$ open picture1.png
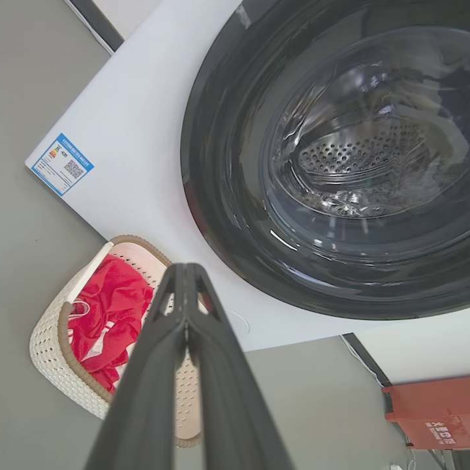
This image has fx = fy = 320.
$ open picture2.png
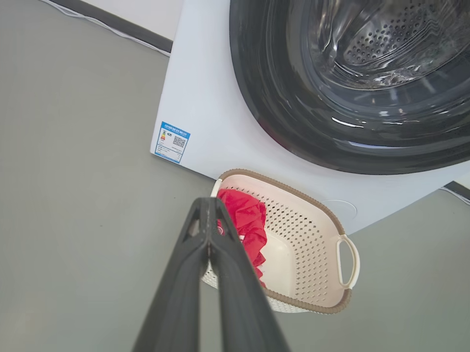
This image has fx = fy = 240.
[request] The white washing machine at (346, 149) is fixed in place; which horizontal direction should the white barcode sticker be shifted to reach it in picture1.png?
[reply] Right.
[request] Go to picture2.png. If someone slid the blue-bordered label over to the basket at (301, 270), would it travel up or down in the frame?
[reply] Down.
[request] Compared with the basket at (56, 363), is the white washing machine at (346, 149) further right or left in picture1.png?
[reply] Right.
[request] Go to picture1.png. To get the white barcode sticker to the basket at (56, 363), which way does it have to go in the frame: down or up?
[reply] Down.
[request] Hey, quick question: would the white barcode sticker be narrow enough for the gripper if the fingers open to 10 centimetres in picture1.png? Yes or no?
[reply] Yes.
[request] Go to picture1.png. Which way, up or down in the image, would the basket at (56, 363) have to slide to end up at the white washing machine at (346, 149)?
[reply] Up.
